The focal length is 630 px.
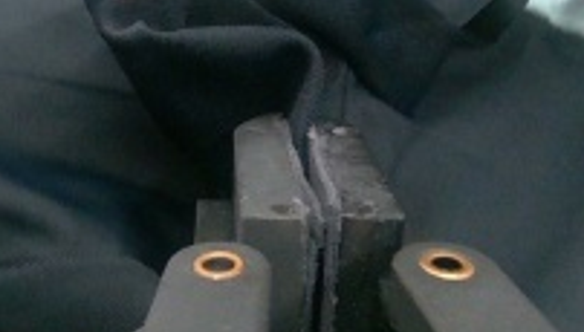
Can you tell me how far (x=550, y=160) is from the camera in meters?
0.226

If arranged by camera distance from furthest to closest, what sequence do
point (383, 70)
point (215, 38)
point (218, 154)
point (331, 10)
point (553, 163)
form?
1. point (553, 163)
2. point (383, 70)
3. point (331, 10)
4. point (218, 154)
5. point (215, 38)

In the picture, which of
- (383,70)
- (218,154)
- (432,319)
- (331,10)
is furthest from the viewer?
(383,70)

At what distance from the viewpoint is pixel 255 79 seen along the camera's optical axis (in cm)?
13.2

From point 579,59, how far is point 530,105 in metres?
0.047

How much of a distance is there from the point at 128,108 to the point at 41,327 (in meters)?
0.067

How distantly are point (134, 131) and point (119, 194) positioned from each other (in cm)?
1.9

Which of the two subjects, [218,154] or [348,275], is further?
[218,154]

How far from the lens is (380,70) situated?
204mm

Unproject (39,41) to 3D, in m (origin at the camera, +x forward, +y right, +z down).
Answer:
(0.182, -0.076, -0.037)

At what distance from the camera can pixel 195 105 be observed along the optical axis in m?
0.138

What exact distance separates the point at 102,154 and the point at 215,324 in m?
0.116

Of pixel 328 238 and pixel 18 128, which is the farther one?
pixel 18 128

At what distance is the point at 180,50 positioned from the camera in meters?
0.125

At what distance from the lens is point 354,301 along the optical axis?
0.277ft

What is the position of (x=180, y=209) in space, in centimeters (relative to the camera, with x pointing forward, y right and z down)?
(16.7, -3.0, 1.2)

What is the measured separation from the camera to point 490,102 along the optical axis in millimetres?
240

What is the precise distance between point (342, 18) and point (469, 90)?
81mm

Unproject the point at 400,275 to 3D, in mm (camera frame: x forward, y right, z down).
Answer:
(74, 12, 13)

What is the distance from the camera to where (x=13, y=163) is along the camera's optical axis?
0.165 m

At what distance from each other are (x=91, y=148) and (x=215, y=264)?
10.5cm

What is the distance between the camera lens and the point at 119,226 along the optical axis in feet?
0.540

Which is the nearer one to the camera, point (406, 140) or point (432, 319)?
point (432, 319)
